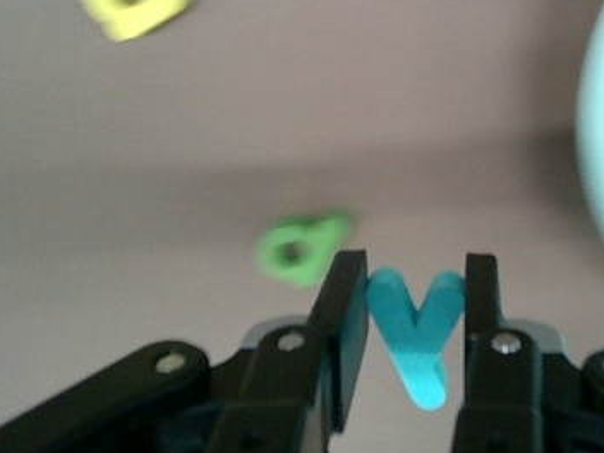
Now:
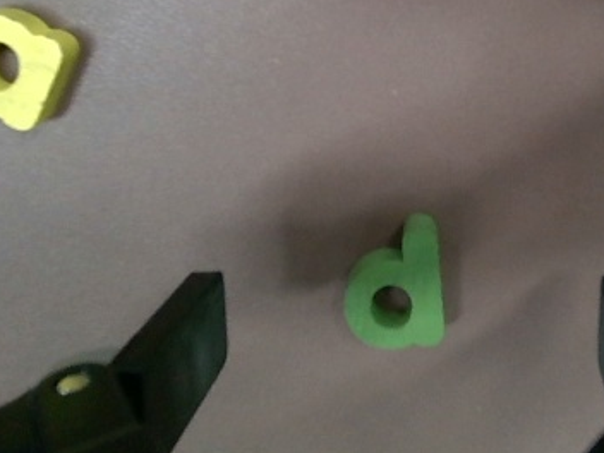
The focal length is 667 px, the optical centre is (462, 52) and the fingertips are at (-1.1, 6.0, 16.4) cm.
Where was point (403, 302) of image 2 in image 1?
[298, 253]
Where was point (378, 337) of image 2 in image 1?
[268, 269]
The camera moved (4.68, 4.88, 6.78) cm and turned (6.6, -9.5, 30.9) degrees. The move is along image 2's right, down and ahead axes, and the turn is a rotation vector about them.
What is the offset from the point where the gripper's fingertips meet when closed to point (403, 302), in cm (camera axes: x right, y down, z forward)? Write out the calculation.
Match in image 1: (298, 253)
Lens distortion: small
With the camera's turn undone = (298, 253) rotated by (-6.6, 9.5, -30.9) degrees = (552, 363)
Disparity in x = 552 - 403 = 149 px
Pixels from centre = 552 - 462 = 90 px
Depth = (focal length · move right - pixels from centre · move ahead) / disparity = (667 · 4.68 - 90 · 6.78) / 149 = (3121.56 - 610.2) / 149 = 2511.36 / 149 = 16.9 cm
Right of the camera = (x - centre x) · depth / focal length = (403 - 462) · 16.9 / 667 = -1.5 cm
Down from the camera = (y - centre y) · depth / focal length = (302 - 52) · 16.9 / 667 = 6.3 cm
Offset = (right, down, depth) - fingertips = (-1.5, 6.3, 16.9) - (-1.1, 6.0, 16.4) = (-0.4, 0.3, 0.5) cm
Would closing now pinch that exact spot? yes
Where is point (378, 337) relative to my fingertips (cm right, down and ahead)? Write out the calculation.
Match in image 1: (268, 269)
Lens distortion: small
With the camera's turn undone = (268, 269) rotated by (-6.6, 9.5, -30.9) degrees = (534, 392)
Disparity in x = 534 - 378 = 156 px
Pixels from centre = 534 - 462 = 72 px
Depth = (focal length · move right - pixels from centre · move ahead) / disparity = (667 · 4.68 - 72 · 6.78) / 156 = (3121.56 - 488.16) / 156 = 2633.4 / 156 = 16.9 cm
Right of the camera = (x - centre x) · depth / focal length = (378 - 462) · 16.9 / 667 = -2.1 cm
Down from the camera = (y - centre y) · depth / focal length = (337 - 52) · 16.9 / 667 = 7.2 cm
Offset = (right, down, depth) - fingertips = (-2.1, 7.2, 16.9) - (-1.1, 6.0, 16.4) = (-1.0, 1.2, 0.5) cm
Would closing now pinch that exact spot? maybe
